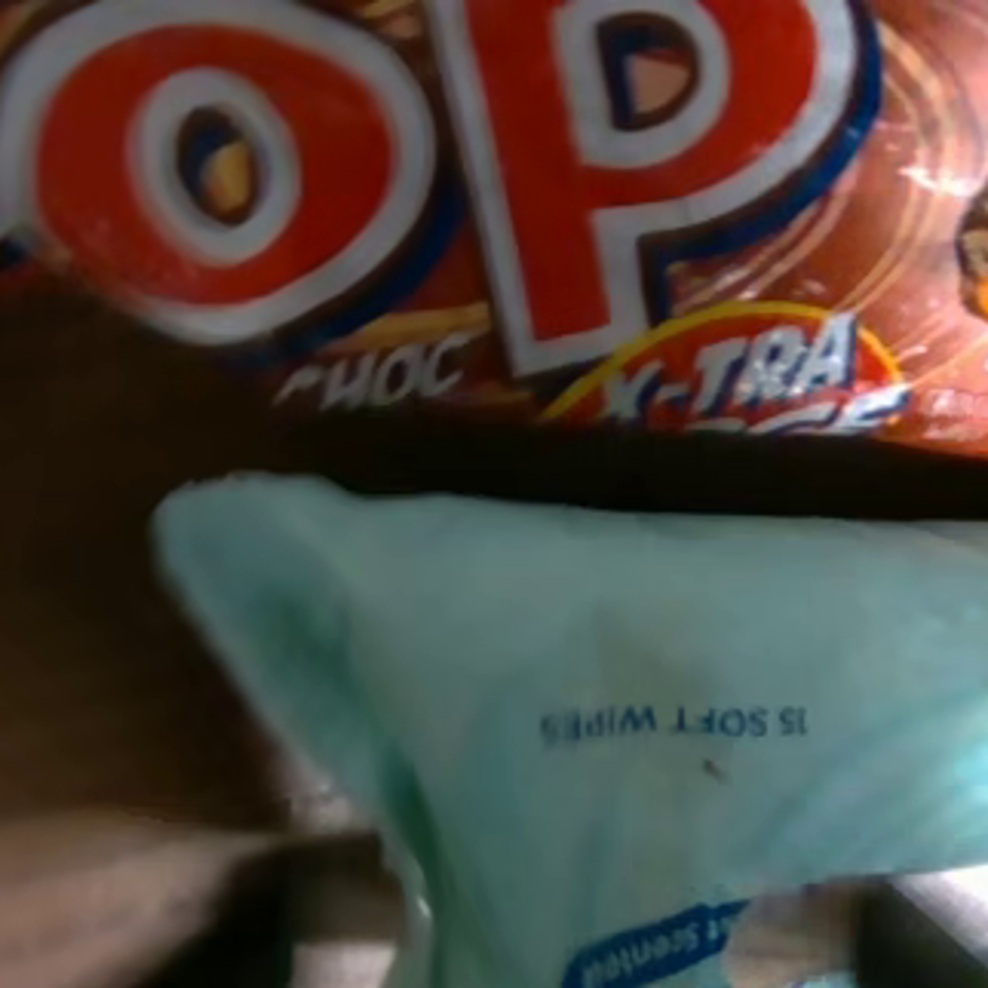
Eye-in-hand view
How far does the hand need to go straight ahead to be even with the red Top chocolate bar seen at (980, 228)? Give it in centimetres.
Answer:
1.4 centimetres ahead.
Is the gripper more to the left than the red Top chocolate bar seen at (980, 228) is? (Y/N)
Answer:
Y.
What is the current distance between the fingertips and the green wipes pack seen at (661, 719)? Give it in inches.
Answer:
1.2 inches away.
